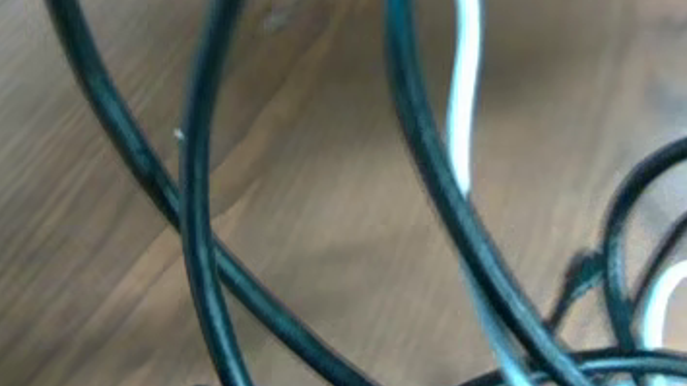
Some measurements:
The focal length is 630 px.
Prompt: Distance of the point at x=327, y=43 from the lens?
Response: 0.388 meters.

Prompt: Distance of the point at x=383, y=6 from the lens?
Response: 0.414 meters.

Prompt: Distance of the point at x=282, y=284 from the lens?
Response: 0.299 meters.

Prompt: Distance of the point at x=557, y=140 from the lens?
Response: 0.377 meters.

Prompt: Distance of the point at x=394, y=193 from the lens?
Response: 0.339 meters.

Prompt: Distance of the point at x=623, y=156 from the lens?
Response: 0.379 meters.

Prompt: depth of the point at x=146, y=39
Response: 0.366 meters.

